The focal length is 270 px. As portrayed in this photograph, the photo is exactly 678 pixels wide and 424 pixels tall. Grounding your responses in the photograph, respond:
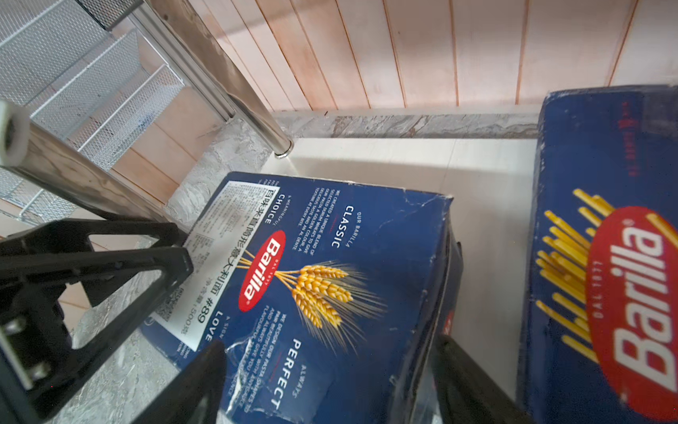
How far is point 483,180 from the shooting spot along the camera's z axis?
0.709ft

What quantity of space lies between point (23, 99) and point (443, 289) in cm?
64.0

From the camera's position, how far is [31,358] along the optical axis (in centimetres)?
10.8

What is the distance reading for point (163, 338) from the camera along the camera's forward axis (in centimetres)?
17.7

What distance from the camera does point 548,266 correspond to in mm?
141

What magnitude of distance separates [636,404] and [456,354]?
0.078 meters

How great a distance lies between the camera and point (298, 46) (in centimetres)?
44.3

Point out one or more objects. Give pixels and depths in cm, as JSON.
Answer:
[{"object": "narrower blue Barilla pack", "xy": [621, 256], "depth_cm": 12.9}]

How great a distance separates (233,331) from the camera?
0.157m

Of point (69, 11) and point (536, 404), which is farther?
point (69, 11)

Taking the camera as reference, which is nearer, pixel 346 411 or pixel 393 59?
pixel 346 411

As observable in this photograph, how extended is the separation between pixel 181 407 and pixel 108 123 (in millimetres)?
589

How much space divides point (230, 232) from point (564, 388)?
0.670 feet

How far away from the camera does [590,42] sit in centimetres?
26.1

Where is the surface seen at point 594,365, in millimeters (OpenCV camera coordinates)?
(105, 58, 117)

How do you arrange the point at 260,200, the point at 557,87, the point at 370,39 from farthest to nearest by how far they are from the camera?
the point at 370,39 > the point at 557,87 > the point at 260,200

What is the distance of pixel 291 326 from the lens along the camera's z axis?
14.4 cm

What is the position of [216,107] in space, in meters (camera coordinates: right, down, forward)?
(-0.296, -0.235, 0.617)
